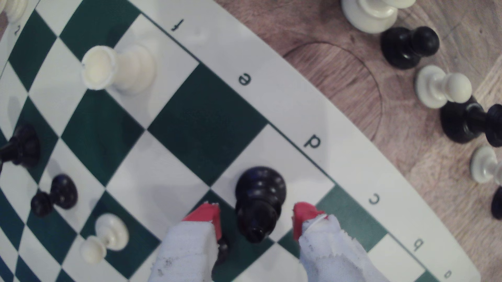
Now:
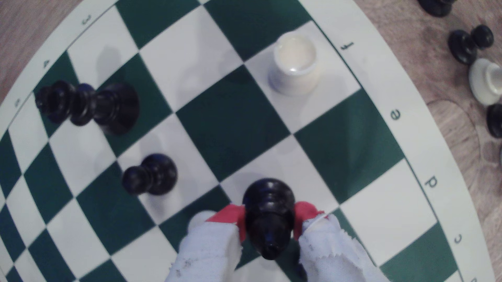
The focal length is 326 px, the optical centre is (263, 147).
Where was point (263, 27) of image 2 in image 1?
[104, 37]
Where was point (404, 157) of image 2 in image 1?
[268, 123]
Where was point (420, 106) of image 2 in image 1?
[274, 60]
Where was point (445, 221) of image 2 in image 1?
[346, 182]
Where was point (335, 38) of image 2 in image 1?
[164, 22]
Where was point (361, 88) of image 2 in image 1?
[199, 63]
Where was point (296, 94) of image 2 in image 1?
[135, 92]
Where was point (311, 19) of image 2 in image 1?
[140, 13]
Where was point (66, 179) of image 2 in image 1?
[16, 212]
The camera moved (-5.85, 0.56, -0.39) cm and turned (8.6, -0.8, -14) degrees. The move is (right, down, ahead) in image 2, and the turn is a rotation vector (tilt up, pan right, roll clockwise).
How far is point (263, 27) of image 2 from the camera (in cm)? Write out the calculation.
Match in image 1: (104, 37)
Lens distortion: too large to triangulate
Depth ≈ 13.4 cm
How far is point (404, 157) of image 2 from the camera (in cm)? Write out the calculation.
Match in image 1: (268, 123)
Lens distortion: too large to triangulate
Depth ≈ 13.0 cm
